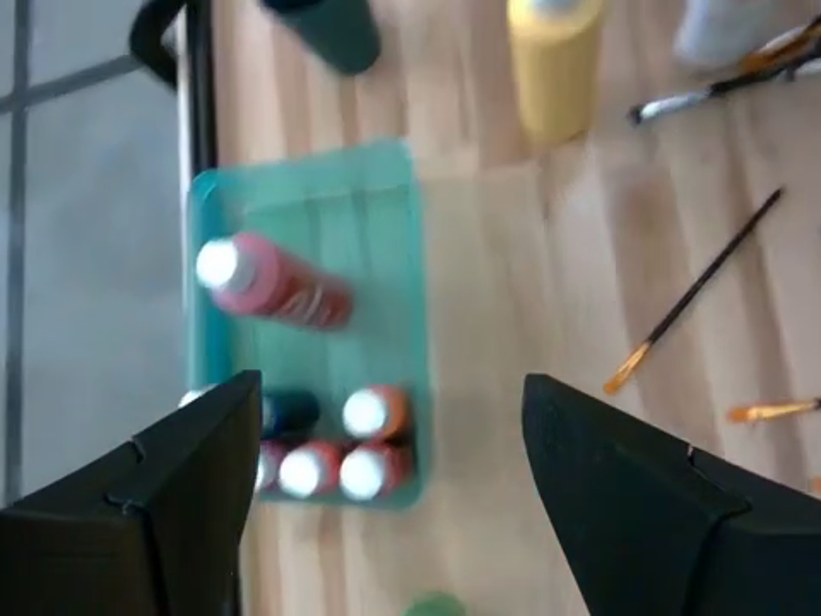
1. Side of the red bottle near <274, 284> with respect to the end effector: left or right?
left
2. In 3D, how far are the fingertips from the green tray near <394, 207>?
approximately 36.1 cm
3. How far ahead along the tool axis is the red bottle near <274, 284> from the TCP?
approximately 22.1 cm
